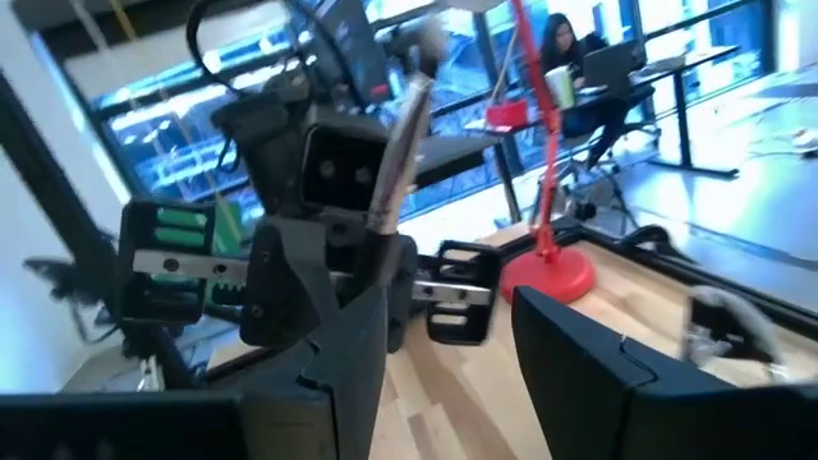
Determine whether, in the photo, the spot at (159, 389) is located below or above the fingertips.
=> The spot at (159, 389) appears below the fingertips in the photo.
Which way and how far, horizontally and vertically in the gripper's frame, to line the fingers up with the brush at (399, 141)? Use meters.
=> It's 0.017 meters left and 0.029 meters up in the gripper's frame.
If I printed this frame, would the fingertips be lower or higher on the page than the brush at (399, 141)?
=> The fingertips are lower in the frame.
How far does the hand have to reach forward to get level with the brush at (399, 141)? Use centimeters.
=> It's 8.2 centimeters.
